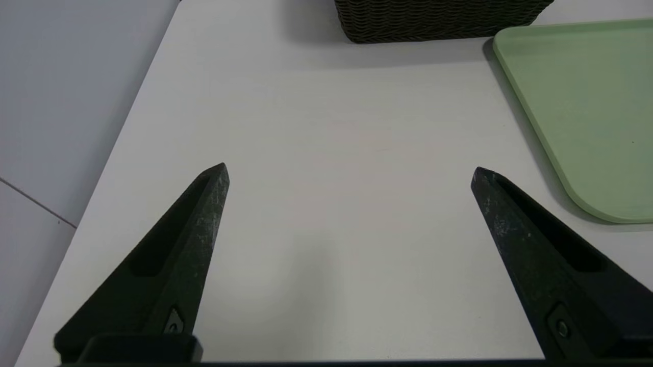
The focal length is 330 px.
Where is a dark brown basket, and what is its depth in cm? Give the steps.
Position in the image: (377, 21)
Endpoints: (340, 21), (532, 21)
Apparent size = 532 - 340 = 192 px
True size ≈ 23.2 cm
Depth = focal length * true size / apparent size = 330 * 23.2 / 192 = 39.9 cm
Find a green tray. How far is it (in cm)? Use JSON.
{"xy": [577, 65], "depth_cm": 36.7}
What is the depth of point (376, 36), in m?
0.408
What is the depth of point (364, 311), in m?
0.236
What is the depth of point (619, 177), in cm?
28.3
